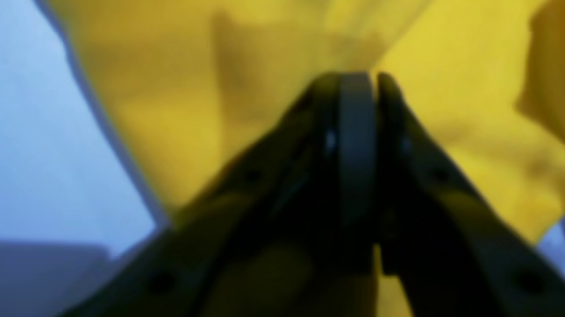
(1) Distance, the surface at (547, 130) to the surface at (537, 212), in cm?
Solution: Around 2.7 centimeters, point to point.
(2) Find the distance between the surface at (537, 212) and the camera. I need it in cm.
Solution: I'd say 14.5 centimeters.
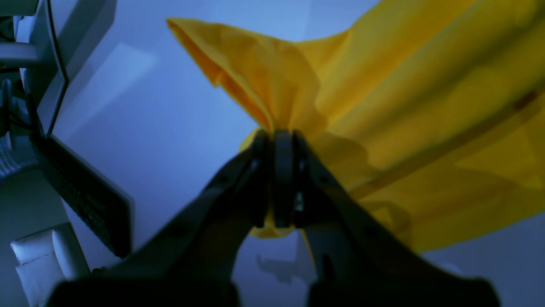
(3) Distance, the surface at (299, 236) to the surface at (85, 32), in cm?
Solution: Around 48.0 centimeters, point to point.
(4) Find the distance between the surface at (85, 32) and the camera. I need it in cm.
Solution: I'd say 38.6 centimeters.
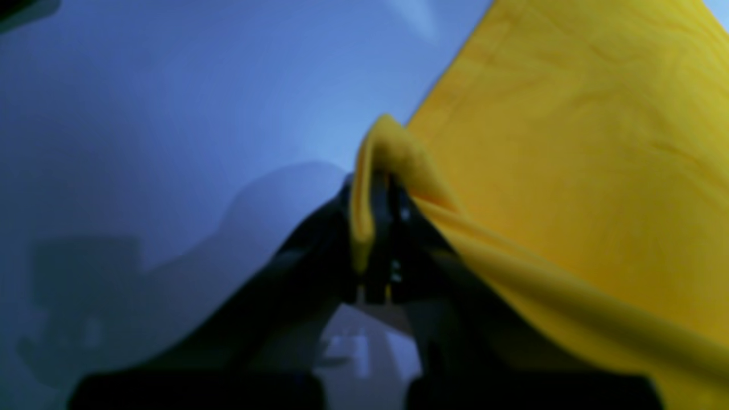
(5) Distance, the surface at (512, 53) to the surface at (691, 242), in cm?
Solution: Around 17.7 centimeters, point to point.
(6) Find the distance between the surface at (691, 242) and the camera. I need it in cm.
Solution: I'd say 20.2 centimeters.
